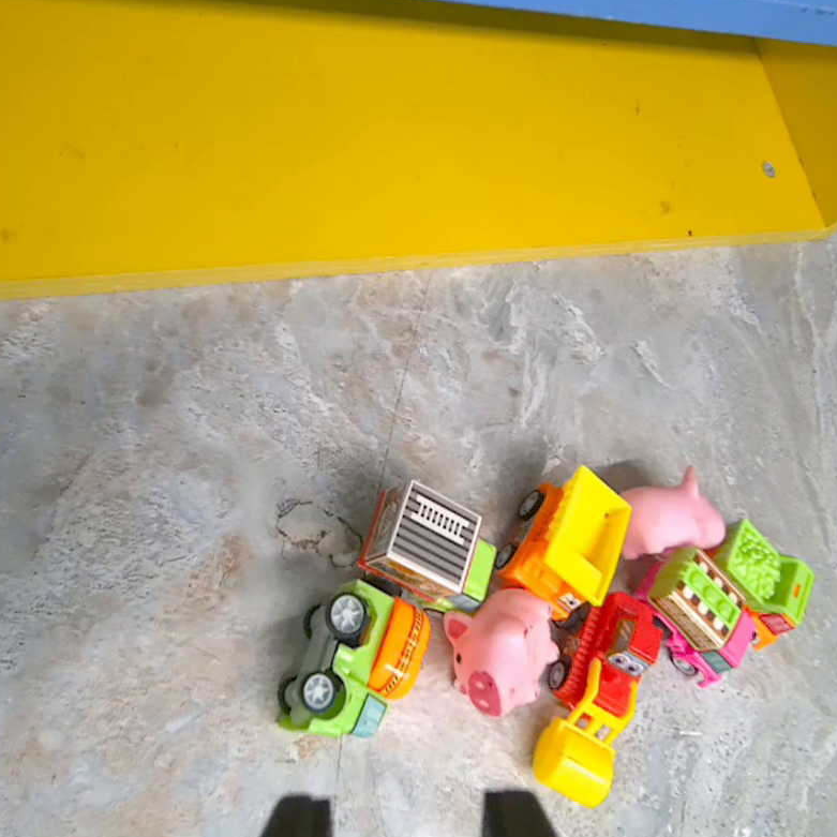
Tell me the width of the pink pig at 502,641 in the real world. ~36 mm
What's the range from the camera to the pink pig at 502,641? ~235 mm
